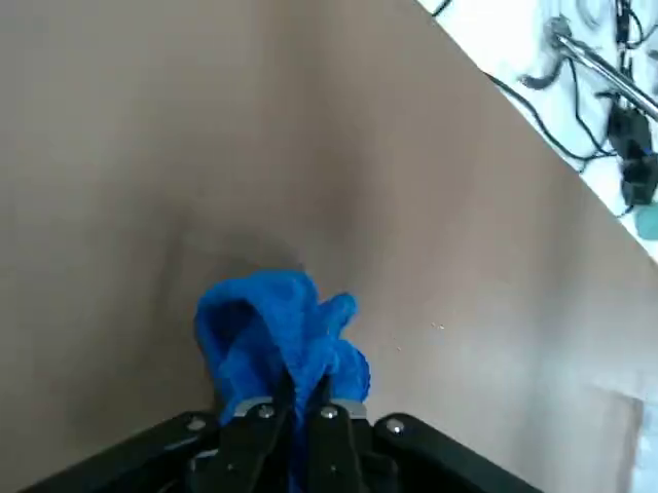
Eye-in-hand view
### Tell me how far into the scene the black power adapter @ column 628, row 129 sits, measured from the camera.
Around 61 cm.

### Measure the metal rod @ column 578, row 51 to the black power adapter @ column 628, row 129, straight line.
Roughly 21 cm.

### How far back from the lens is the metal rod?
49 cm or so.

